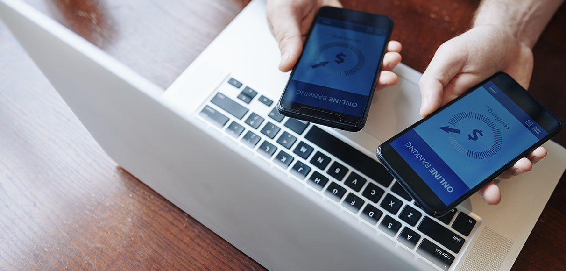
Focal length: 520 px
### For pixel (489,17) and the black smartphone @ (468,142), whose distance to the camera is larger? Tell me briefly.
Of pixel (489,17) and the black smartphone @ (468,142), the camera is farther from pixel (489,17).

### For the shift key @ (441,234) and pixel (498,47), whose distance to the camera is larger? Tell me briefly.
Of the shift key @ (441,234) and pixel (498,47), the camera is farther from pixel (498,47).

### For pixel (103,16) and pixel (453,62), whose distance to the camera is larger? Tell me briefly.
Of pixel (103,16) and pixel (453,62), the camera is farther from pixel (103,16).

